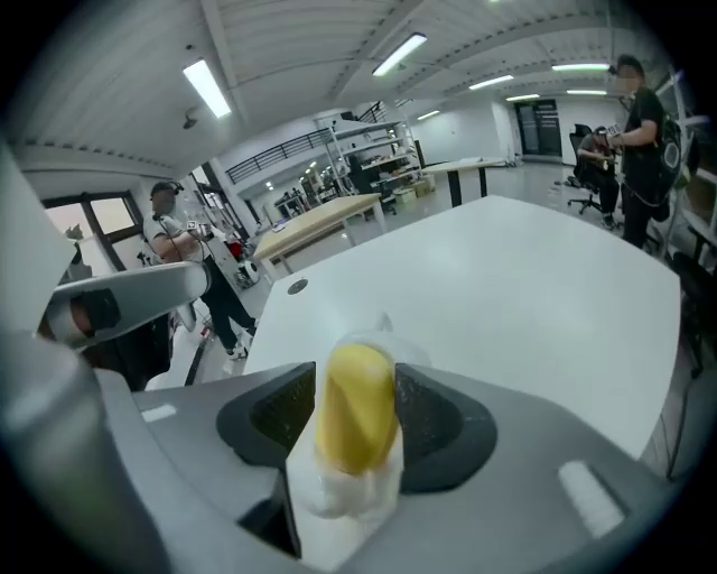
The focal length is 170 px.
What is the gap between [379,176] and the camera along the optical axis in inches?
131.02

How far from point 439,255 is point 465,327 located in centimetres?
17.5

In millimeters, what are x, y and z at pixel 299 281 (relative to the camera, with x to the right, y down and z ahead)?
(-158, 0, 446)

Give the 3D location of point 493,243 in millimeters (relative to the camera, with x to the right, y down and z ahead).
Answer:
(268, -75, 276)

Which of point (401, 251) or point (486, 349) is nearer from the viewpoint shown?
point (486, 349)

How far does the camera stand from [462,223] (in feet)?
1.231

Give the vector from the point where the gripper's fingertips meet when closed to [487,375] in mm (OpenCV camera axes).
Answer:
(141, 42, 28)

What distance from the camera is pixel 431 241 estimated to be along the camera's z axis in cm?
36.5

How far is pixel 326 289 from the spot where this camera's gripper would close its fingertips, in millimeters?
271

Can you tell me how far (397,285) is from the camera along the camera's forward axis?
29.8 cm

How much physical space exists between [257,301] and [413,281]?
91.08 inches

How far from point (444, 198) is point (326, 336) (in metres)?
3.185

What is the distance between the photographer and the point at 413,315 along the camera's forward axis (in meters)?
0.234

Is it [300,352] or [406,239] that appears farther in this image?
[406,239]

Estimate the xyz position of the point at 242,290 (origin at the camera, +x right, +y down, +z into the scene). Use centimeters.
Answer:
(-200.4, 15.5, 260.4)

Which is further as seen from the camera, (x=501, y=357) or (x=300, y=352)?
(x=300, y=352)

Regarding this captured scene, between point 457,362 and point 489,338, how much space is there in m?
0.049

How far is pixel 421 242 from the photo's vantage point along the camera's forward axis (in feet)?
1.232

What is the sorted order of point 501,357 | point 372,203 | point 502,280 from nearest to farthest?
1. point 501,357
2. point 502,280
3. point 372,203

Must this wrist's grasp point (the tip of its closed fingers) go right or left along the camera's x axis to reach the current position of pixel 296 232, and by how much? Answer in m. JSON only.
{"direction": "left", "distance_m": 0.381}

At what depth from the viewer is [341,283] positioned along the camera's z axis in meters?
0.368

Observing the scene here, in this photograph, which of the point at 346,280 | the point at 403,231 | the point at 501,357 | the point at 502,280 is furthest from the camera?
the point at 403,231

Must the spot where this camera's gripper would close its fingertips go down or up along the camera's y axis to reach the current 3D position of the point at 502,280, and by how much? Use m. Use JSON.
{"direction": "up", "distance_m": 0.055}

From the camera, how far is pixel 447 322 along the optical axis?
0.203m

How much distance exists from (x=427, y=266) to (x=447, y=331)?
147 mm

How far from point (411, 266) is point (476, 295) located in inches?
5.43

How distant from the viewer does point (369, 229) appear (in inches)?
102.48
